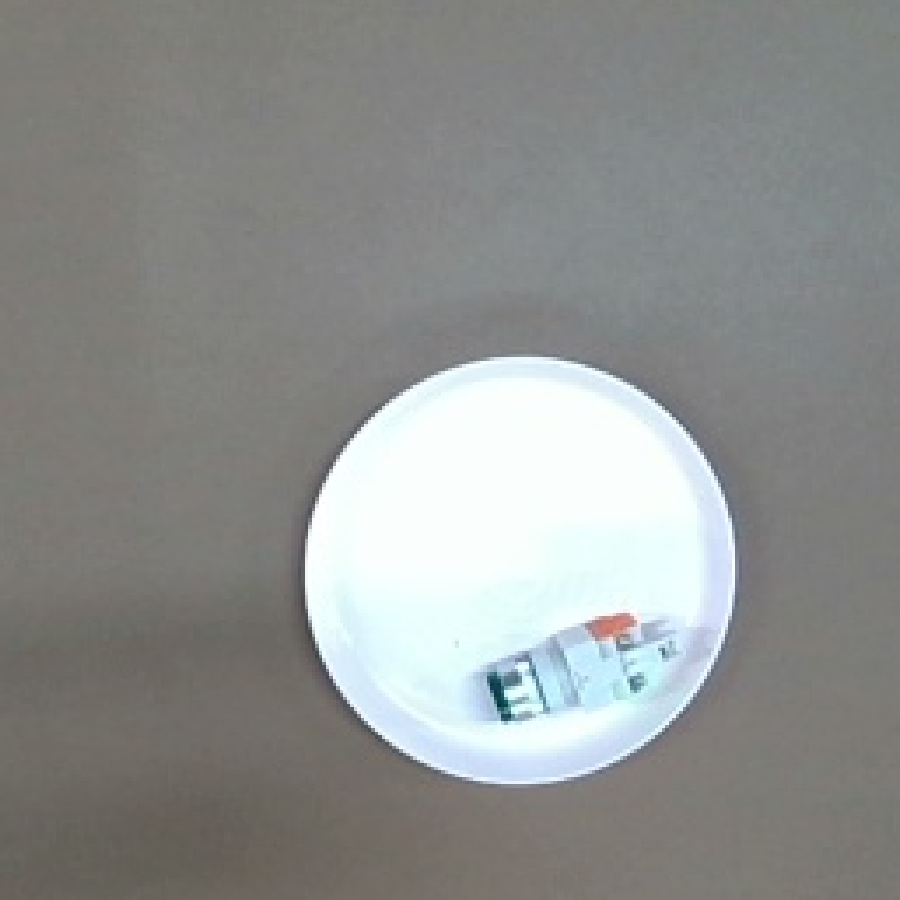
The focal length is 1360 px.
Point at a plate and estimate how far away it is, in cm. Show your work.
Location: (520, 499)
Edges: (306, 570), (737, 570)
Span in the image = 737 − 306 = 431 px
Physical span ≈ 18.6 cm
Depth = focal length × physical span / span in the image = 1360 × 18.6 / 431 = 58.7 cm
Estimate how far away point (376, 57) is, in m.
0.571
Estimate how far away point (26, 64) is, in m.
0.573
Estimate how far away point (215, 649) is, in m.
0.607
